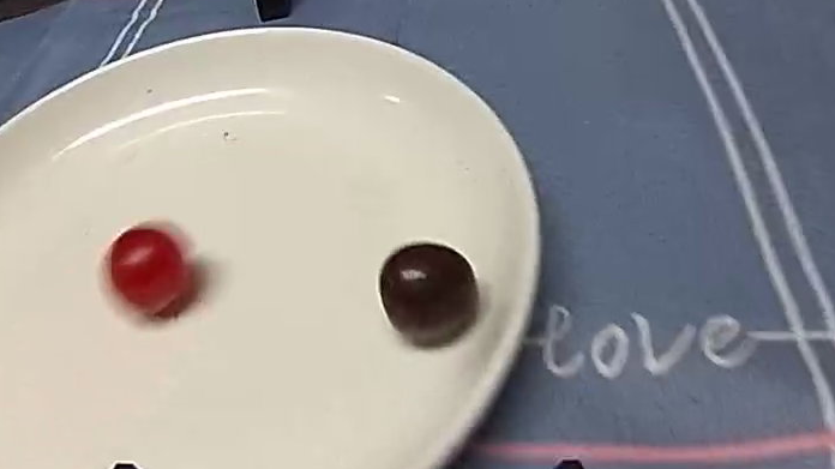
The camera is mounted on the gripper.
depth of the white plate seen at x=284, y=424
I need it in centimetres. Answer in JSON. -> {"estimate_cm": 22.1}
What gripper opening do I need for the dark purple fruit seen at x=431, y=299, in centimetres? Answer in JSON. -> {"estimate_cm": 2.7}
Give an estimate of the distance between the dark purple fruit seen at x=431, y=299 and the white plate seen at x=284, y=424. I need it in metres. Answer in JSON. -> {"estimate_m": 0.058}
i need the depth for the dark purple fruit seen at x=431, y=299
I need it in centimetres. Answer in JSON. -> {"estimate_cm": 21.1}
